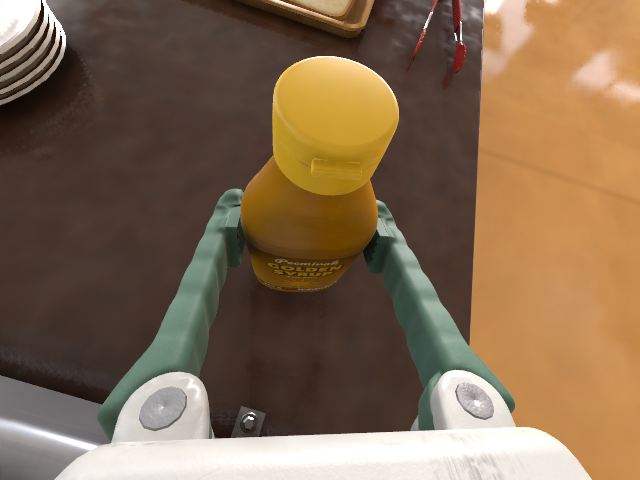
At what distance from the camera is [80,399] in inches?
7.28

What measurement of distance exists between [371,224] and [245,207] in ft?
0.197

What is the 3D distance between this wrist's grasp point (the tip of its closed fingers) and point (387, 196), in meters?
0.166

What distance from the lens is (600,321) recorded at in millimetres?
1296

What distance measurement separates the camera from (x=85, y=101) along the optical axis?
302mm

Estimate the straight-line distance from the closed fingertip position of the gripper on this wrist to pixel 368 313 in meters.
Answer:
0.130

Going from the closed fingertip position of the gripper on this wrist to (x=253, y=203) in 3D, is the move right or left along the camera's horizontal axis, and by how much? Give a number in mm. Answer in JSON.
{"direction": "left", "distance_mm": 20}

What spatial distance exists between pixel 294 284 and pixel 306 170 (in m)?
0.128

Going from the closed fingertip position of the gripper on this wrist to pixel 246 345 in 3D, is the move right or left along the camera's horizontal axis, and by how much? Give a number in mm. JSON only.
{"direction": "left", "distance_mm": 53}

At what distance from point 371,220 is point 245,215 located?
59 mm

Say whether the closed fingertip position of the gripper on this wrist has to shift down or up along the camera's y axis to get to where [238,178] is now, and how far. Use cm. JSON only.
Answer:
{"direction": "up", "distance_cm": 5.3}

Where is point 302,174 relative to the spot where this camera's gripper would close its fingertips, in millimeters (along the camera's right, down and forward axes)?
(4, -7, -91)

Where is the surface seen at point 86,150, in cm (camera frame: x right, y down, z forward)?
(-23.8, -9.1, 28.1)

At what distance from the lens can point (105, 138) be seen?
28.9 cm

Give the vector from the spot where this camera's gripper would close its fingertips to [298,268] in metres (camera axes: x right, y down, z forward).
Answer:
(-0.003, 0.029, -0.016)

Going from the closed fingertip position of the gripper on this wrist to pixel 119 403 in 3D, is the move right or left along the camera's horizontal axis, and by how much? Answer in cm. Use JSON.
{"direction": "left", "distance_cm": 3.8}

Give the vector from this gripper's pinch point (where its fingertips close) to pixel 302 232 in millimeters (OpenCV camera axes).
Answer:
(1, 10, -54)

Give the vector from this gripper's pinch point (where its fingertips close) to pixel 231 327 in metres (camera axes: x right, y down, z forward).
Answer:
(-0.067, 0.089, 0.062)

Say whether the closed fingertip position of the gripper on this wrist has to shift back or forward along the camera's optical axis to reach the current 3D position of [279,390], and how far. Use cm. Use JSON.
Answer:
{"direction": "forward", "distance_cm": 5.0}

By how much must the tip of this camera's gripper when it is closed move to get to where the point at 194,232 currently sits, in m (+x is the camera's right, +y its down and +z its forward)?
(-0.111, 0.006, 0.089)
